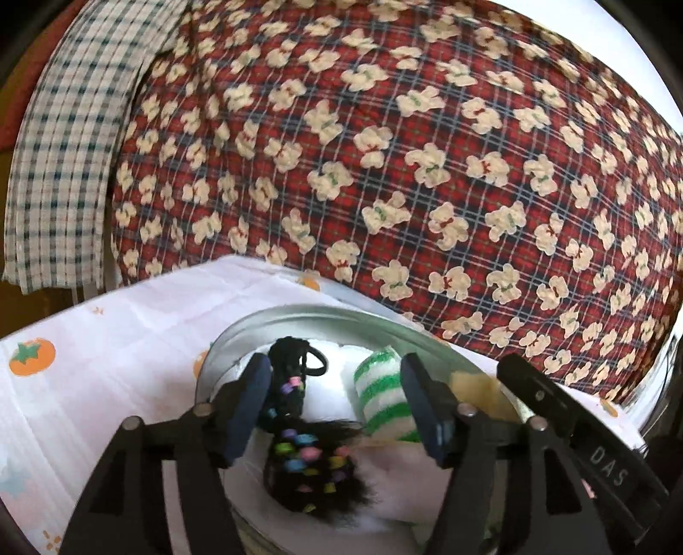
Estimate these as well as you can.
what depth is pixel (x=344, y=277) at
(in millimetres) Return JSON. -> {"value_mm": 473}
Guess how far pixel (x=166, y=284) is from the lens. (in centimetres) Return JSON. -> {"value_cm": 32.7}
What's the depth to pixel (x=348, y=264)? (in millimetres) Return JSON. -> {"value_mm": 461}
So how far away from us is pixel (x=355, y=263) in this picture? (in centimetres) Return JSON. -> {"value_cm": 45.6}
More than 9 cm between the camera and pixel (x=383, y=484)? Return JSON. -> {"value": true}
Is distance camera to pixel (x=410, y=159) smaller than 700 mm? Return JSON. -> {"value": true}
